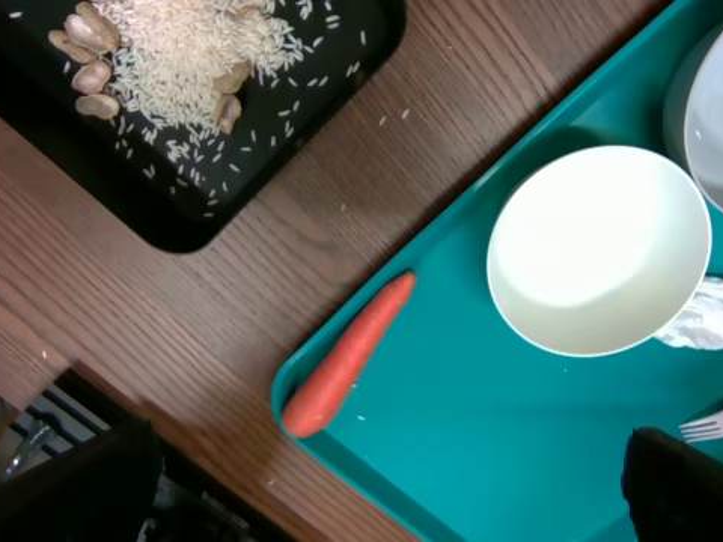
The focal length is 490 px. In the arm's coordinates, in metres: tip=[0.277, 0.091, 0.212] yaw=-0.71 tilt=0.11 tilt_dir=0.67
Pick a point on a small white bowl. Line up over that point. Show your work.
Small white bowl: at (600, 241)
Going straight down, the gripper lands at: (386, 204)
Error right in the picture ≈ 0.131 m
Error up in the picture ≈ -0.019 m
Picture right, in the arm's axes = (cos(yaw), sin(yaw)) = (cos(-0.71), sin(-0.71)) = (0.758, -0.652)
Picture up, in the arm's axes = (-sin(yaw), cos(yaw)) = (0.652, 0.758)
Move = error right · picture right + error up · picture up = 0.131 · (0.758, -0.652) + (-0.019) · (0.652, 0.758) = (0.087, -0.100) m
Goal = tip + move = (0.277, 0.091) + (0.087, -0.100) = (0.364, -0.009) m
Distance to move = √(0.087² + (-0.100)²) = 0.133 m
Lined up already (within 0.02 m)? 0.133 ≥ 0.02, so no
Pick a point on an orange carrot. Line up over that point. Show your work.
Orange carrot: at (317, 401)
Going straight down, the gripper lands at: (386, 204)
Error right in the picture ≈ -0.045 m
Error up in the picture ≈ -0.121 m
Picture right, in the arm's axes = (cos(yaw), sin(yaw)) = (cos(-0.71), sin(-0.71)) = (0.758, -0.652)
Picture up, in the arm's axes = (-sin(yaw), cos(yaw)) = (0.652, 0.758)
Move = error right · picture right + error up · picture up = -0.045 · (0.758, -0.652) + (-0.121) · (0.652, 0.758) = (-0.113, -0.062) m
Goal = tip + move = (0.277, 0.091) + (-0.113, -0.062) = (0.164, 0.029) m
Distance to move = √((-0.113)² + (-0.062)²) = 0.129 m
Lined up already (within 0.02 m)? 0.129 ≥ 0.02, so no
